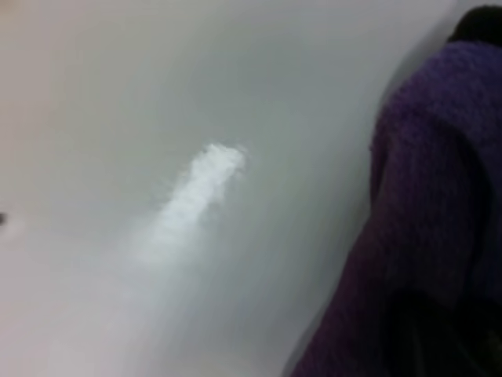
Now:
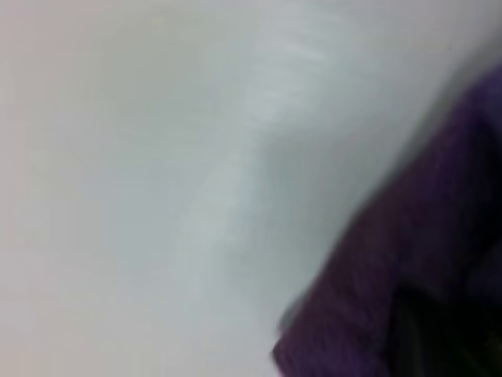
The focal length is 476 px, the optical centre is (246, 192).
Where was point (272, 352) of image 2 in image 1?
out of view
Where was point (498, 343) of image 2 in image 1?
on the gripper
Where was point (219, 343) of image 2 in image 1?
out of view
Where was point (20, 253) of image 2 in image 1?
[81, 345]
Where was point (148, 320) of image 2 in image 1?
out of view
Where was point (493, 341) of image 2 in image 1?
on the gripper
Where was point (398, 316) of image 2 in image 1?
on the gripper
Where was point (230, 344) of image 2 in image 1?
out of view
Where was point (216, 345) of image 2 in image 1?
out of view
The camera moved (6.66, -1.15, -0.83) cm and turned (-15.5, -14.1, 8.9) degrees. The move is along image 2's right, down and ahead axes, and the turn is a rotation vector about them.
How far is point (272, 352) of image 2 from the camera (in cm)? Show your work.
Match in image 1: out of view, so can't triangulate
Estimated depth ≈ 15.3 cm
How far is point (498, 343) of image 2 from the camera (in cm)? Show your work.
Match in image 1: it moves with the camera, so can't triangulate
Estimated depth ≈ 10.6 cm
